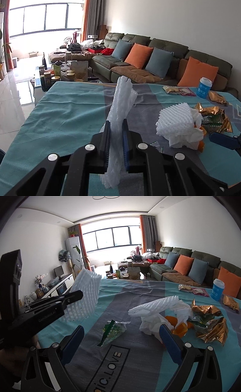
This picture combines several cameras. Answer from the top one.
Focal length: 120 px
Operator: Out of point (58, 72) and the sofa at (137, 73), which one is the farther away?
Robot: the sofa at (137, 73)
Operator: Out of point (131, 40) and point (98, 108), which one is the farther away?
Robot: point (131, 40)
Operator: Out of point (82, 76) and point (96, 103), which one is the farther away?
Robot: point (82, 76)
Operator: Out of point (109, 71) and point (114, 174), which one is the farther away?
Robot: point (109, 71)
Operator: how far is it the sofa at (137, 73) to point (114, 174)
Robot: 1.497 metres
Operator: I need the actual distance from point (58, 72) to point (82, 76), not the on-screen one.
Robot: 0.243 metres
